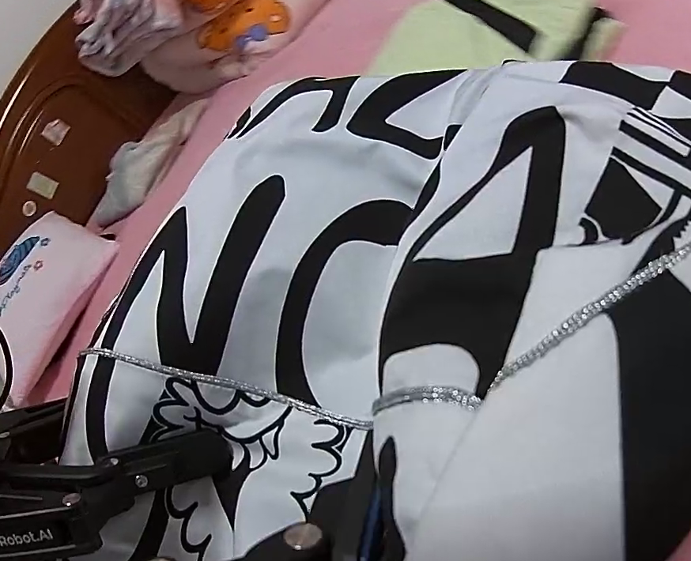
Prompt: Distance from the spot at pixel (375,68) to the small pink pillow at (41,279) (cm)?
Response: Looks like 78.7 centimetres.

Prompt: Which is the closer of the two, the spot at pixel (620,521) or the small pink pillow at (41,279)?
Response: The spot at pixel (620,521), by the look of it.

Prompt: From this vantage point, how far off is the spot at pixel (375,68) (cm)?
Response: 51.7 centimetres, roughly.

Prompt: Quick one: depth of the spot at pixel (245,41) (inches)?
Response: Roughly 39.0 inches from the viewpoint.

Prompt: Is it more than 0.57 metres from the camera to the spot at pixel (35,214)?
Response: yes

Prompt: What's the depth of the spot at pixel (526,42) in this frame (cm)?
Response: Around 38.4 centimetres.

